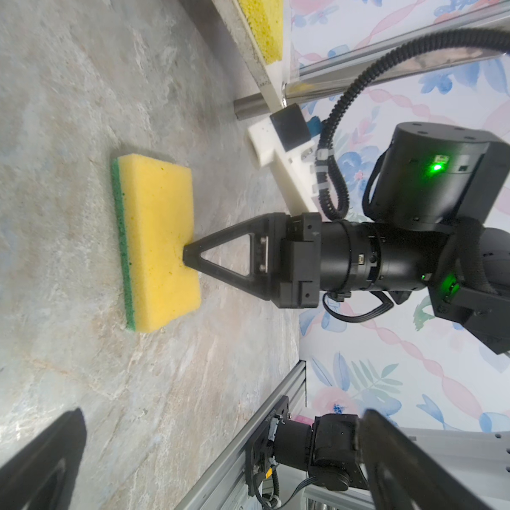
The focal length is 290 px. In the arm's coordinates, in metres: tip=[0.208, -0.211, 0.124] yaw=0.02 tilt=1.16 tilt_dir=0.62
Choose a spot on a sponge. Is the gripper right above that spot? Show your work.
Sponge: at (152, 186)
Where the gripper would land: (21, 378)
Error right in the image ≈ 0.071 m
Error up in the image ≈ 0.112 m
Image right, in the arm's axes = (cos(yaw), sin(yaw)) = (cos(0.02), sin(0.02)) = (1.000, 0.020)
Image up, in the arm's axes = (-sin(yaw), cos(yaw)) = (-0.020, 1.000)
Move = error right × image right + error up × image up = 0.071 × (1.000, 0.020) + 0.112 × (-0.020, 1.000) = (0.069, 0.113) m
Target = tip + move = (0.208, -0.211) + (0.069, 0.113) = (0.277, -0.098) m
Length of the move = √(0.069² + 0.113²) = 0.132 m
Lined up (within 0.02 m)? 0.132 ≥ 0.02, so no
